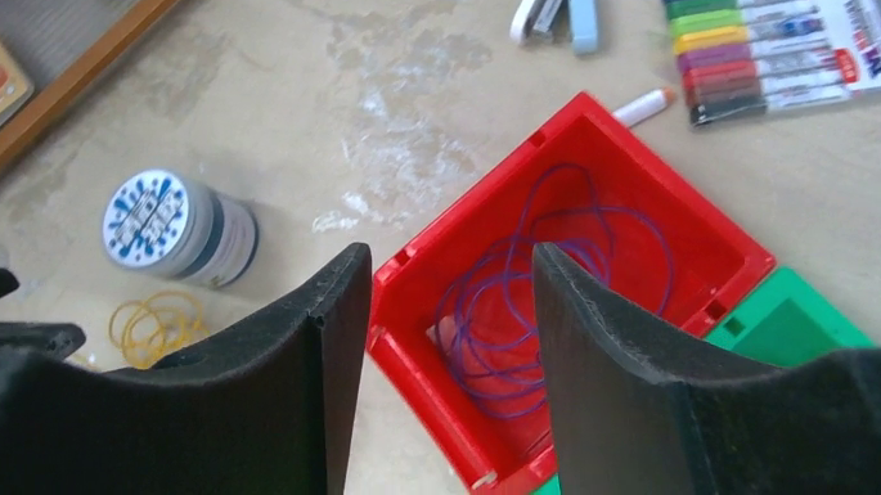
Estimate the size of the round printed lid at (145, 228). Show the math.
Real size ≈ 5.8 cm
Opposite edges: (145, 171), (145, 266)
Apparent size = 266 − 171 = 95 px
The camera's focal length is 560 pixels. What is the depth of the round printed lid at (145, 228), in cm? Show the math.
Distance from the camera = focal length × real size ÷ apparent size = 560 × 5.8 ÷ 95 = 34.2 cm
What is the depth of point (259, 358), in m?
0.07
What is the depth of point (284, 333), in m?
0.09
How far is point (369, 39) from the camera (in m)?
0.41
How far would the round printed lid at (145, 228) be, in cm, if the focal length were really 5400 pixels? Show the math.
Distance from the camera = focal length × real size ÷ apparent size = 5400 × 5.8 ÷ 95 = 329.7 cm
